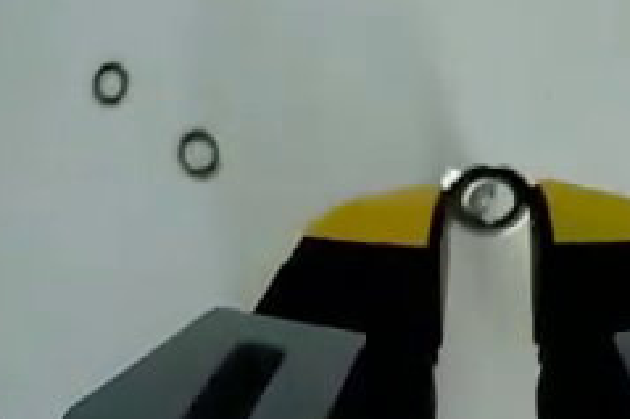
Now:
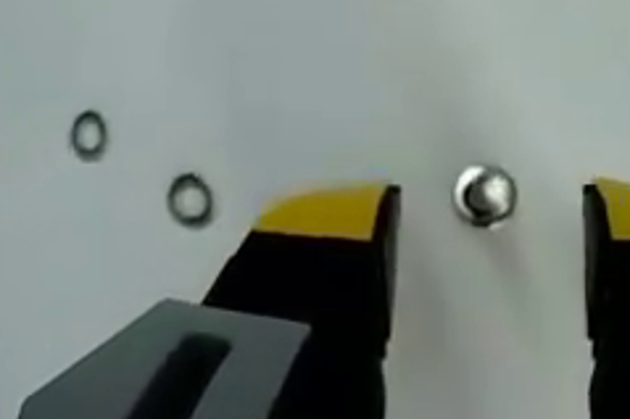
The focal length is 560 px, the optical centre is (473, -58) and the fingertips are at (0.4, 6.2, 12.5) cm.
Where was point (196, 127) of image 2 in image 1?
[209, 91]
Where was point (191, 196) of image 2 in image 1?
[200, 149]
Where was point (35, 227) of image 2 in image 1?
[44, 163]
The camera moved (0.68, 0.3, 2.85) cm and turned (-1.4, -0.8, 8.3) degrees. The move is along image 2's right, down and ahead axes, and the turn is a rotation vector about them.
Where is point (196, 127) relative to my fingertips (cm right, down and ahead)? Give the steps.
Match in image 1: (209, 91)
Lens distortion: too large to triangulate
Estimated depth ≈ 17.0 cm
Right of the camera ≈ -9.6 cm
Down from the camera ≈ 6.4 cm
From the fingertips = (right, down, depth) − fingertips = (-9.6, 6.4, 17.0) − (0.4, 6.2, 12.5) = (-10.0, 0.2, 4.5) cm
Would the fingertips close on that exact spot? no
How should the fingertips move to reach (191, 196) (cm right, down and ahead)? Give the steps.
Match in image 1: (200, 149)
Lens distortion: too large to triangulate
Estimated depth ≈ 15.9 cm
Right of the camera ≈ -9.6 cm
Down from the camera ≈ 8.6 cm
From the fingertips = (right, down, depth) − fingertips = (-9.6, 8.6, 15.9) − (0.4, 6.2, 12.5) = (-10.0, 2.4, 3.4) cm
Would the fingertips close on that exact spot? no
